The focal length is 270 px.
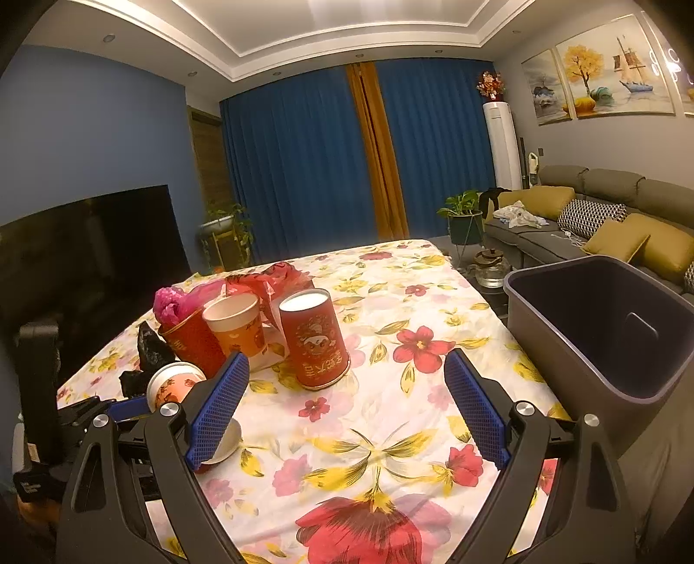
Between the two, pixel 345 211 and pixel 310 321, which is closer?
pixel 310 321

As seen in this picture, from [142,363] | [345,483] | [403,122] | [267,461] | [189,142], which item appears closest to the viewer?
[345,483]

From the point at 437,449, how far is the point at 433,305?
0.224 metres

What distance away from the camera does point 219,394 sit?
8.0 centimetres

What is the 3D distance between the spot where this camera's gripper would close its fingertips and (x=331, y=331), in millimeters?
126

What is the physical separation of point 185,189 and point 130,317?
1393 mm

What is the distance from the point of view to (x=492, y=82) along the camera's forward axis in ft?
7.116

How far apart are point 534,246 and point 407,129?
2057mm

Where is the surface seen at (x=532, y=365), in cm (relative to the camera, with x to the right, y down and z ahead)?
(17.9, 7.8, 20.2)

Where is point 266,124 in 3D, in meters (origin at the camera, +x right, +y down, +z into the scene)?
(-0.955, -1.940, 2.759)

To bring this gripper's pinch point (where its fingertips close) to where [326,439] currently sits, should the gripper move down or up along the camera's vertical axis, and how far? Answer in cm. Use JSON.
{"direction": "down", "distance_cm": 8.9}

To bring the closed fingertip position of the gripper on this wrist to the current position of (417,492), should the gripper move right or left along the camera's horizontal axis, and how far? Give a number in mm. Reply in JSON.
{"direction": "right", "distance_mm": 46}

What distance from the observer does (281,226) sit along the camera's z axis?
318.4 centimetres

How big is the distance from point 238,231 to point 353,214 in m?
1.425

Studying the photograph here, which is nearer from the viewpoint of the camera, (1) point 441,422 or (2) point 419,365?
(1) point 441,422

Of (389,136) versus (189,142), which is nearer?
(189,142)

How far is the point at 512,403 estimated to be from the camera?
2.77 inches

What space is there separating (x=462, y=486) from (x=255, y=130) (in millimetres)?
3540

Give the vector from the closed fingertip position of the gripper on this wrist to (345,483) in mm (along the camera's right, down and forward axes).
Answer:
(-1, 102, 20)

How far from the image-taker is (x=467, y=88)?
2.433m

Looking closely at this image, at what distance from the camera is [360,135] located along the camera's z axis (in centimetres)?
279.2

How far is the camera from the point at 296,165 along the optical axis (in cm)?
293.6

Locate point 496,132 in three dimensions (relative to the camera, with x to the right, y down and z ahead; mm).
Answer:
(1789, -1785, 2431)

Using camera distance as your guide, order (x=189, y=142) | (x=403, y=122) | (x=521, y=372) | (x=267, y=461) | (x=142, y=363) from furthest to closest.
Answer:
(x=403, y=122)
(x=189, y=142)
(x=142, y=363)
(x=521, y=372)
(x=267, y=461)

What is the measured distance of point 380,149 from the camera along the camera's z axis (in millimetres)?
2834

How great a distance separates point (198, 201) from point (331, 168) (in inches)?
61.11

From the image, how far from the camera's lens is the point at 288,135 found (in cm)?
280.9
